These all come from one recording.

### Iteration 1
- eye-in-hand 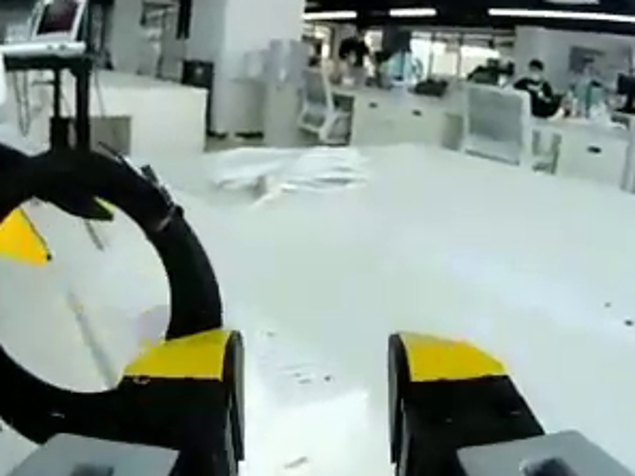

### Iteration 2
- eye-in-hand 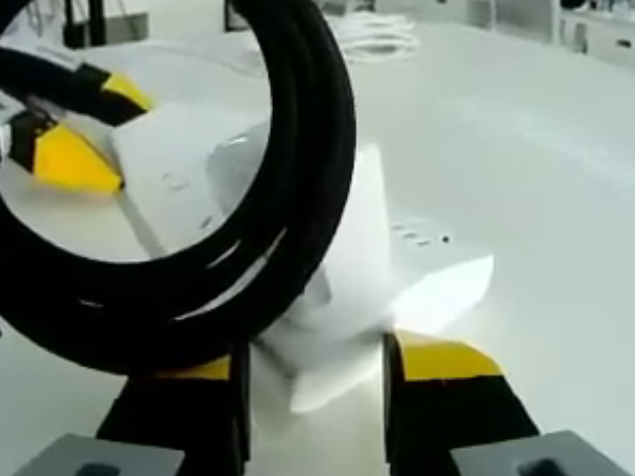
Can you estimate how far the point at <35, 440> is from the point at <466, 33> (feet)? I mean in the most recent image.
2.9 feet.
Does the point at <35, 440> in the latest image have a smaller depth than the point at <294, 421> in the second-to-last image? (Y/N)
Y.
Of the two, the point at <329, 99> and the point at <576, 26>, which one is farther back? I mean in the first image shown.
The point at <576, 26>.
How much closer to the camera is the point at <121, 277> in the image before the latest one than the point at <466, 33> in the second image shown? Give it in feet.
1.5 feet.
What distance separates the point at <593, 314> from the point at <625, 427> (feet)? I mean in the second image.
0.2 feet.
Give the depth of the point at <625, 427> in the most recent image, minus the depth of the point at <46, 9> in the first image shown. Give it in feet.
-2.2 feet.
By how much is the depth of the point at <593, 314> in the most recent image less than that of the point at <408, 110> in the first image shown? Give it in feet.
8.9 feet.
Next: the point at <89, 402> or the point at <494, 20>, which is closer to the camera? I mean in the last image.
The point at <89, 402>.
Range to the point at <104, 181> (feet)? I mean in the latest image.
0.7 feet.
